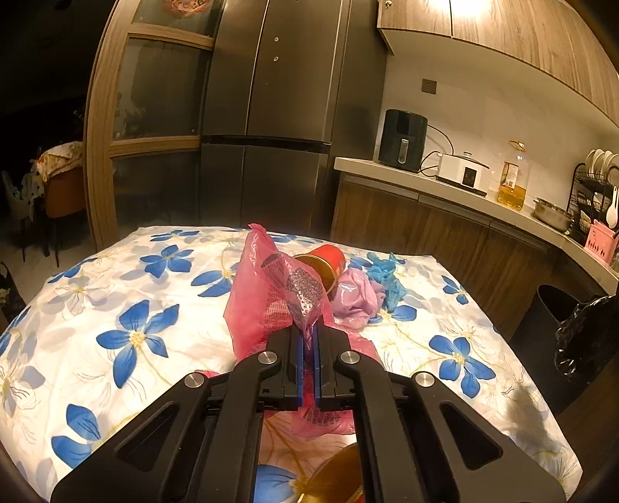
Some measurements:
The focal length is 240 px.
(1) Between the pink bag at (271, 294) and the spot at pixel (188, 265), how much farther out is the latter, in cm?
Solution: It's 20.8 cm farther away.
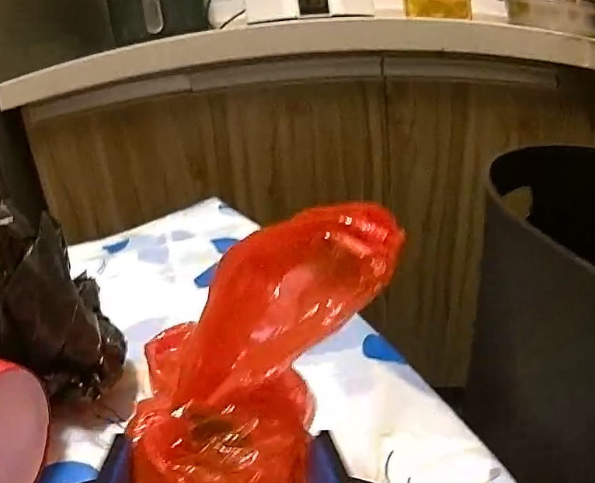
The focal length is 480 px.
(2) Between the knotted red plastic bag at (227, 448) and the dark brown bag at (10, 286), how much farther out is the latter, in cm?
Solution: It's 4.5 cm farther away.
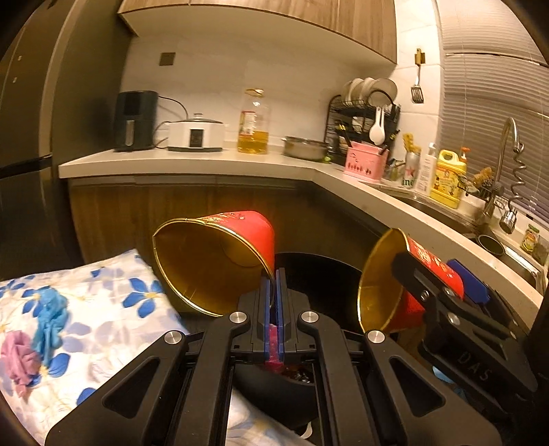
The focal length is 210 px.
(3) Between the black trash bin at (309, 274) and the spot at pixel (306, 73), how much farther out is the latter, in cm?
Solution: It's 74.2 cm farther away.
